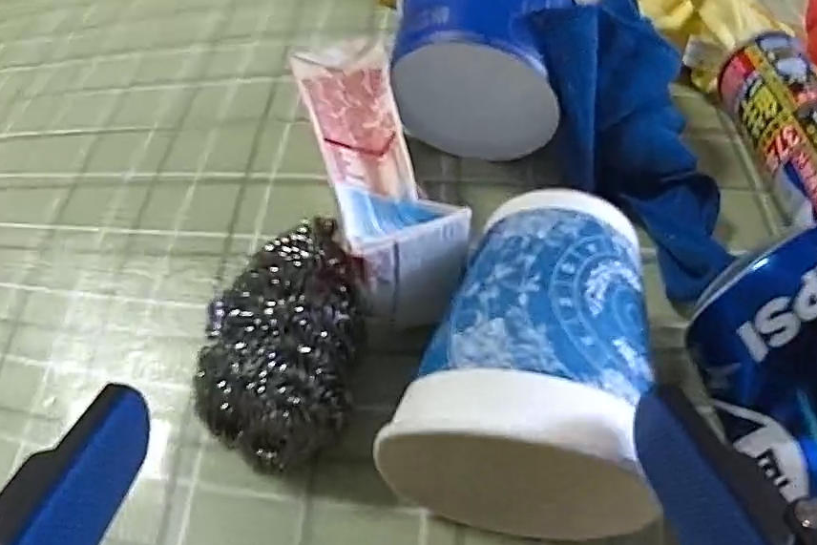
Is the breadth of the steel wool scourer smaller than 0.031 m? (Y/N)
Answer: N
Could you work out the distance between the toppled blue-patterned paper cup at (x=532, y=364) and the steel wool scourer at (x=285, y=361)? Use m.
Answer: 0.06
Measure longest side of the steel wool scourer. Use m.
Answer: 0.08
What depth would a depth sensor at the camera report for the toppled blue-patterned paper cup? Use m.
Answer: 0.12
